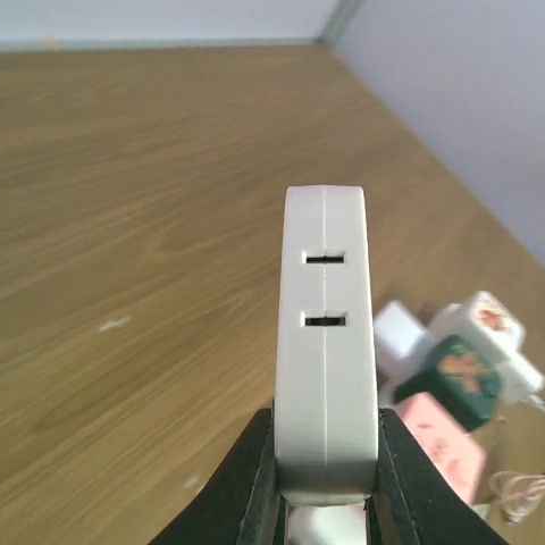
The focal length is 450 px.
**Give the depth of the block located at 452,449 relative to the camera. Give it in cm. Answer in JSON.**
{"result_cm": 27.5}

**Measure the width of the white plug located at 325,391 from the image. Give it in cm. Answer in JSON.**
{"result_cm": 1.7}

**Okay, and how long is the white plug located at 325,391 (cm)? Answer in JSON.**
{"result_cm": 6.1}

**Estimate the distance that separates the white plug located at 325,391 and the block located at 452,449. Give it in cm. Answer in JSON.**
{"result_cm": 23.4}

